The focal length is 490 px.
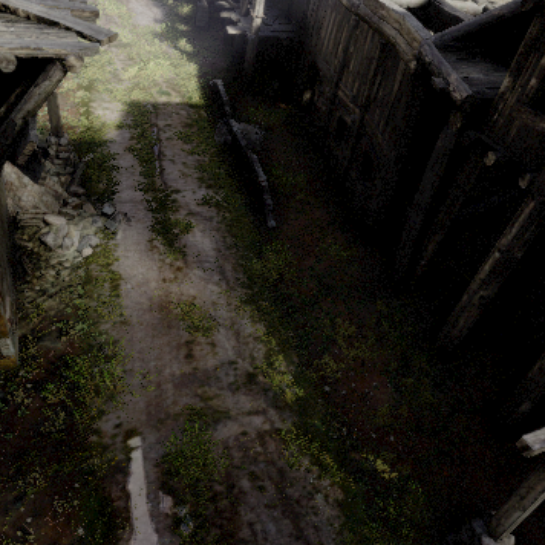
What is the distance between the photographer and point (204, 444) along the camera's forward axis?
9931 mm

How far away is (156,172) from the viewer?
16.5 metres

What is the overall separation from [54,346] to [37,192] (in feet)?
15.6

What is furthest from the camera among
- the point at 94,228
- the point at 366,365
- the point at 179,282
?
the point at 94,228

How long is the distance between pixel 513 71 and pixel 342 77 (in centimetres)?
789

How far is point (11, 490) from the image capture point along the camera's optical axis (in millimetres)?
9026

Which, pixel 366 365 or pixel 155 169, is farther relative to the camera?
pixel 155 169

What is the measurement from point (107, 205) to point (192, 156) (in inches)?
152

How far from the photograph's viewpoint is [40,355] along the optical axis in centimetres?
1106

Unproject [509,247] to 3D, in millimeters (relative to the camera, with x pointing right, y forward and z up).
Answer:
(5056, 10238, 535)

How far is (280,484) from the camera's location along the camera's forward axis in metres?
9.52

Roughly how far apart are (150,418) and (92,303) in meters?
3.56

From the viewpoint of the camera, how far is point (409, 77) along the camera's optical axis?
13011 millimetres

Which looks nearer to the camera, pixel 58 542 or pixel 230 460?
pixel 58 542

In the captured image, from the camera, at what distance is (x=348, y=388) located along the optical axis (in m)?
11.5

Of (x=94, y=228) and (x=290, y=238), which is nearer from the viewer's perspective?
(x=94, y=228)

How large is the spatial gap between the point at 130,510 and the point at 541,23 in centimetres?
1201

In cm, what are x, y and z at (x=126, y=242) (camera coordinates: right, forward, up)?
(-402, 1373, 82)

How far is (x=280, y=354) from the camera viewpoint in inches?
467

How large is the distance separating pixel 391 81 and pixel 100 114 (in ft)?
35.4

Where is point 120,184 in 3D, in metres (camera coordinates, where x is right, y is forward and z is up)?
(-4.76, 15.59, 2.76)

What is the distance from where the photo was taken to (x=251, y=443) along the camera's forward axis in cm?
1007

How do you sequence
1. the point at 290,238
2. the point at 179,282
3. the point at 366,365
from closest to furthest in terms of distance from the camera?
the point at 366,365, the point at 179,282, the point at 290,238
